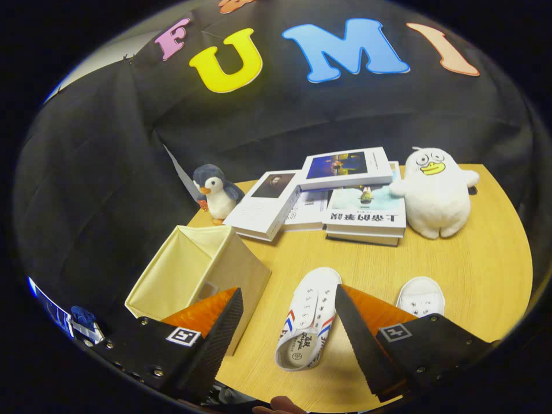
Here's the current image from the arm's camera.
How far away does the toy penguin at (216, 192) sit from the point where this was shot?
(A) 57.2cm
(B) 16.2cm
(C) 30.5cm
(A) 57.2cm

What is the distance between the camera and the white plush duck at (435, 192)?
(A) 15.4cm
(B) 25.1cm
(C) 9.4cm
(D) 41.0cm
(B) 25.1cm

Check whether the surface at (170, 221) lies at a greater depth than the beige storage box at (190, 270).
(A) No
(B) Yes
(B) Yes

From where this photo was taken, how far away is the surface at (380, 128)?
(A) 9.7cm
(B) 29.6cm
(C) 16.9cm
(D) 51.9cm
(D) 51.9cm

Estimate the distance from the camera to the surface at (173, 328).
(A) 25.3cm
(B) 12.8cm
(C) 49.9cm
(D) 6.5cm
(D) 6.5cm

